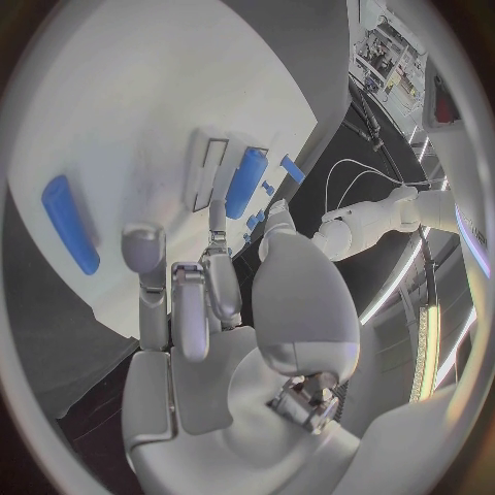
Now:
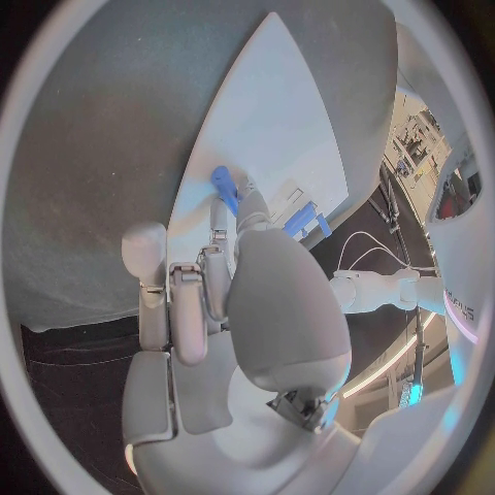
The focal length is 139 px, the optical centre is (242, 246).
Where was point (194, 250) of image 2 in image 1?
[126, 288]
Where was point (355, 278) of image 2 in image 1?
[347, 216]
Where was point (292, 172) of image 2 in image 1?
[192, 120]
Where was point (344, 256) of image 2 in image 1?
[330, 194]
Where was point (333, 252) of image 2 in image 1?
[317, 191]
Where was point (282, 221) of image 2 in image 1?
[219, 196]
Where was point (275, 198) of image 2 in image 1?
[188, 173]
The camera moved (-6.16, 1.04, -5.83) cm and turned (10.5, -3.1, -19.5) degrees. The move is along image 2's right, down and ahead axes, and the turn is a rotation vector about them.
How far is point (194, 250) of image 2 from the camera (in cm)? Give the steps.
Match in image 1: (126, 288)
Lens distortion: too large to triangulate
Depth by eye ≈ 17.4 cm
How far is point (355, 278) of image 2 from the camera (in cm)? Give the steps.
Match in image 1: (347, 216)
Lens distortion: too large to triangulate
Depth by eye ≈ 34.6 cm
